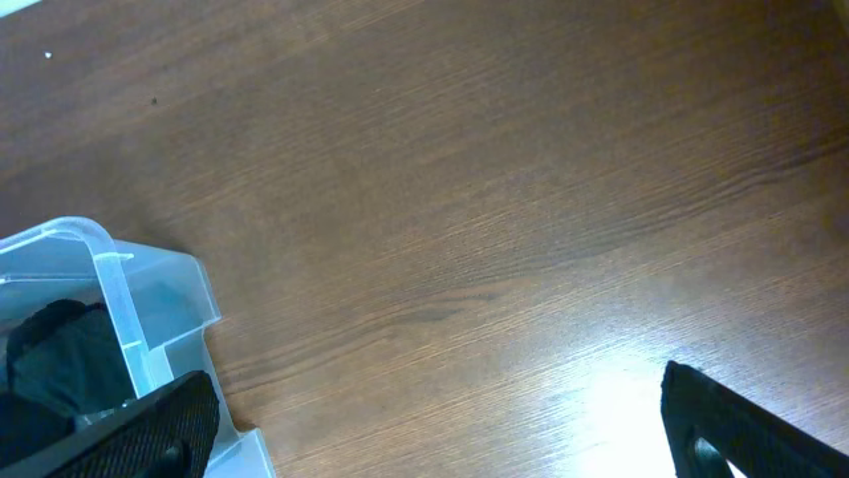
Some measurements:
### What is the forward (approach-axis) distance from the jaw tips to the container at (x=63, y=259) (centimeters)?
roughly 20 centimeters

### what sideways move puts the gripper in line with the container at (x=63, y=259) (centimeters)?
26 centimeters left

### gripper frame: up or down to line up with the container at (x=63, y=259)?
down

